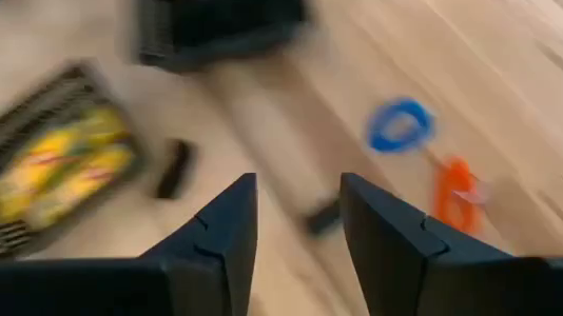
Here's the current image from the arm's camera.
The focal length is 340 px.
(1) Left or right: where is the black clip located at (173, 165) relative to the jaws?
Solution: To reach the black clip located at (173, 165), the hand has to go left.
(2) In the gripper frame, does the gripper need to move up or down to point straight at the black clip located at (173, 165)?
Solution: In the gripper's own frame, the vertical direction toward the black clip located at (173, 165) is down.
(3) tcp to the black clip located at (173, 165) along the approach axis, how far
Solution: For the fingertips to be even with the black clip located at (173, 165), the arm must advance 176 mm.
